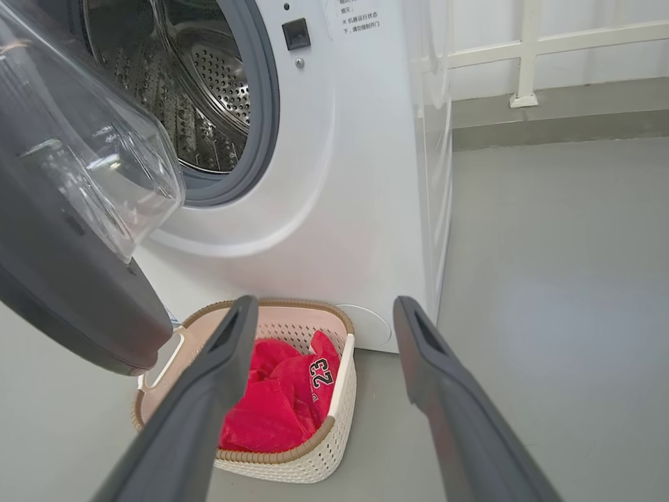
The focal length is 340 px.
Is the spot at pixel (421, 77) at less than 53 cm from the camera? Answer yes or no. yes
Estimate the distance from the camera to the spot at pixel (301, 355). Round it. I'd say 46 cm.
Nearer to camera: the spot at pixel (475, 49), or the spot at pixel (216, 217)? Should be the spot at pixel (216, 217).
I want to know how far the spot at pixel (355, 79) is from the camera. Round it. 28 cm from the camera.
